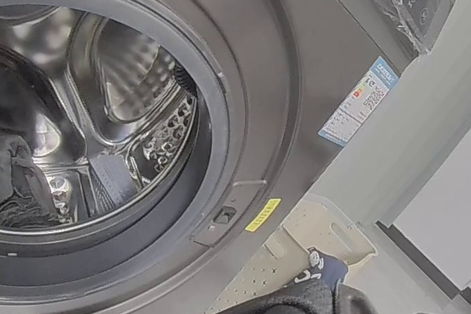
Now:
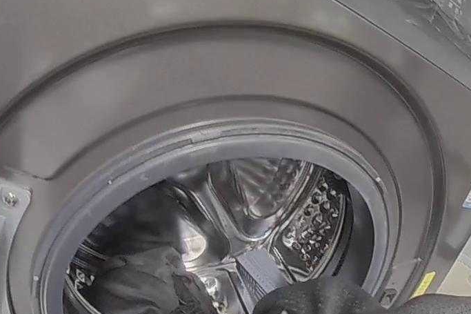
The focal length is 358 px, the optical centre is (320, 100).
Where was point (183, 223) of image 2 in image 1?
[40, 115]
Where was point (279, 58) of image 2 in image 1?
out of view
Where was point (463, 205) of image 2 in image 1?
[318, 134]
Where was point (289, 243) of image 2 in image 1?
[147, 153]
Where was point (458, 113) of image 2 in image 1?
[326, 27]
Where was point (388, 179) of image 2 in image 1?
[234, 79]
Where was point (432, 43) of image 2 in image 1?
out of view
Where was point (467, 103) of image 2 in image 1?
[338, 19]
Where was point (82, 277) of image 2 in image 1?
out of view
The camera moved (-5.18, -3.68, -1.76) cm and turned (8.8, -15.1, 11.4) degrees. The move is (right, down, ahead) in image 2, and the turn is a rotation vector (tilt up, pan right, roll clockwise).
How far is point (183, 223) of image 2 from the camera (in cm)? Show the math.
In image 1: (40, 115)
Lens distortion: too large to triangulate
Estimated depth ~ 58.4 cm
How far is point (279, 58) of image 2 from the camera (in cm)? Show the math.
In image 1: out of view, so can't triangulate
Estimated depth ~ 23.2 cm
